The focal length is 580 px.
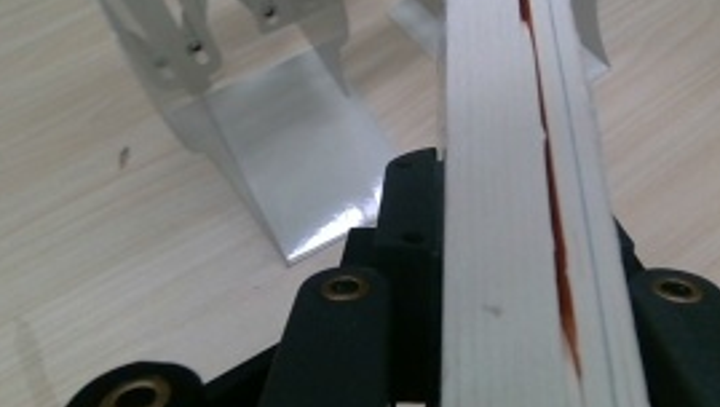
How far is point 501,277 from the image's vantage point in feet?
0.22

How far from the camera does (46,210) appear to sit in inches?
14.28

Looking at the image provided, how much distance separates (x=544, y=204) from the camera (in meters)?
0.07

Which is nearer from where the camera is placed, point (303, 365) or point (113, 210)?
point (303, 365)

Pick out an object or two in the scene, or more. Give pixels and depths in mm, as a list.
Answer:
- white page block (520,183): 75 mm

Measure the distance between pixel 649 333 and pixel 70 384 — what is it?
311 millimetres

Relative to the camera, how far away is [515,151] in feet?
0.26

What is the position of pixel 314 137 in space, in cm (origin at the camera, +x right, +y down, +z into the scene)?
(-2.7, -4.0, 36.1)

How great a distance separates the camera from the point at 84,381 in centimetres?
31.2

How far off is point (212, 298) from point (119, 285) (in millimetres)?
54

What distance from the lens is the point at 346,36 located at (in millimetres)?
387

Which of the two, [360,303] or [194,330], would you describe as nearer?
[360,303]

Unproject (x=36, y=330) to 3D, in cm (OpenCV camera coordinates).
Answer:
(-16.7, 6.6, 32.8)

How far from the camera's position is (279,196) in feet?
1.13

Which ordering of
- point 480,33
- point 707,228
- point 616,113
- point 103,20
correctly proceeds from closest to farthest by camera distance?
1. point 480,33
2. point 707,228
3. point 616,113
4. point 103,20

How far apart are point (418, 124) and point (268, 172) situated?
95mm

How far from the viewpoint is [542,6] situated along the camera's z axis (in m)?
0.09

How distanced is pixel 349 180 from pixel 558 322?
28.2cm
